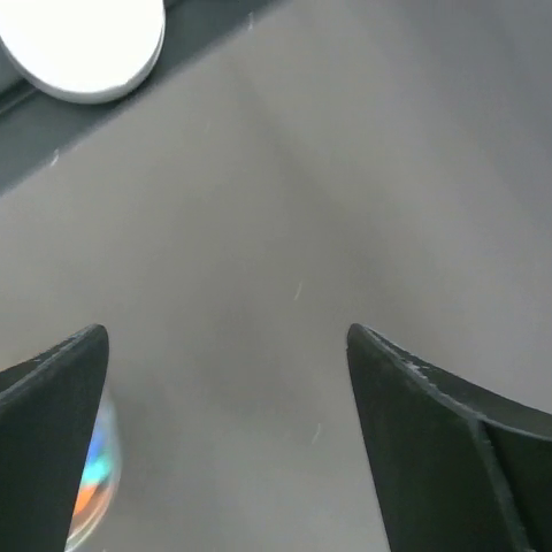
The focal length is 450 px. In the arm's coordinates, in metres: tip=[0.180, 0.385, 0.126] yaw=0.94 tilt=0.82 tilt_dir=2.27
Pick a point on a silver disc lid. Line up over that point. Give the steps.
Silver disc lid: pixel (83, 51)
Where the gripper would land: (179, 298)
Error right in the picture ≈ -0.050 m
Error up in the picture ≈ 0.129 m
Picture right, in the arm's axes = (cos(yaw), sin(yaw)) = (cos(0.94), sin(0.94)) = (0.590, 0.808)
Picture up, in the arm's axes = (-sin(yaw), cos(yaw)) = (-0.808, 0.590)
Move = error right * picture right + error up * picture up = -0.050 * (0.590, 0.808) + 0.129 * (-0.808, 0.590) = (-0.134, 0.036) m
Target = tip + move = (0.180, 0.385) + (-0.134, 0.036) = (0.046, 0.421) m
Distance to move = sqrt((-0.134)^2 + 0.036^2) = 0.139 m
Lined up to begin with (within 0.02 m)? 0.139 >= 0.02, so no
